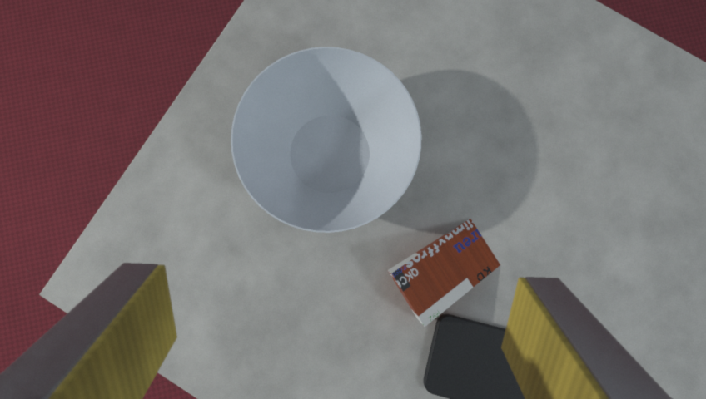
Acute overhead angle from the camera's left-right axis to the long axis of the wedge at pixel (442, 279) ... 32 deg
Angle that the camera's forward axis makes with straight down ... 6 deg
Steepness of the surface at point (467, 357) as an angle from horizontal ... 0 deg
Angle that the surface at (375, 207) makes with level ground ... 63 deg
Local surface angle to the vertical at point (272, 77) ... 23 deg
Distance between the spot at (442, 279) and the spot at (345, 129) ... 174 millimetres
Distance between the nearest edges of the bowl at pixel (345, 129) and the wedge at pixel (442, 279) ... 55 millimetres
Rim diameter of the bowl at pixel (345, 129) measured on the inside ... 159 millimetres
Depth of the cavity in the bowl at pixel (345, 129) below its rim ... 62 millimetres
